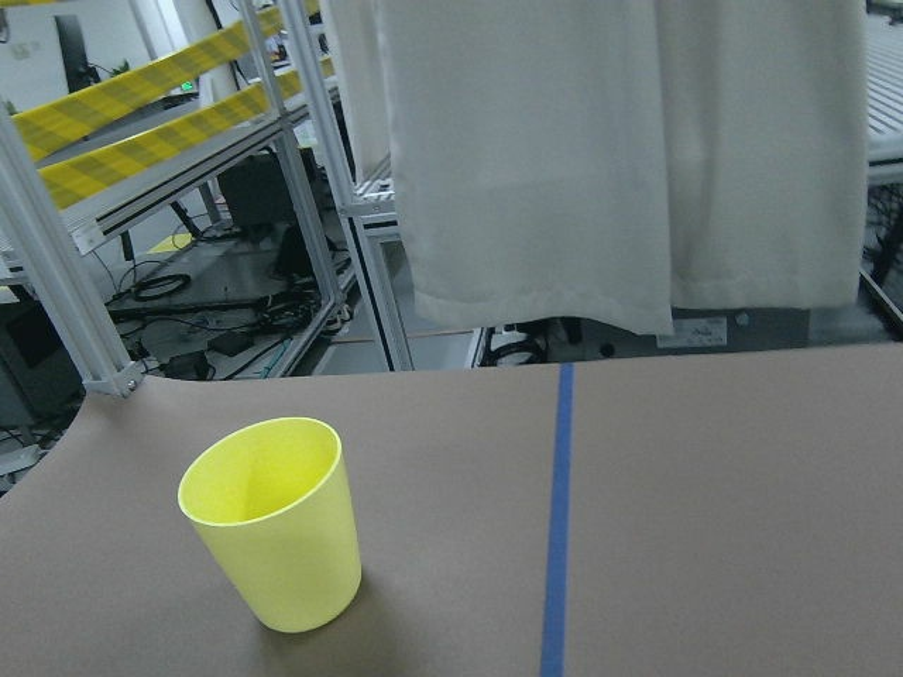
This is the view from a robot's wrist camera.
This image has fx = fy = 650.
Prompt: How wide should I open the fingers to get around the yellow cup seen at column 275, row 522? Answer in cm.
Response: roughly 7 cm

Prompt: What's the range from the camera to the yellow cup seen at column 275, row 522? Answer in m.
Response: I'd say 0.28 m.

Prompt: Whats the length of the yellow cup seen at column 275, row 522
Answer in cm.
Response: I'd guess 11 cm.

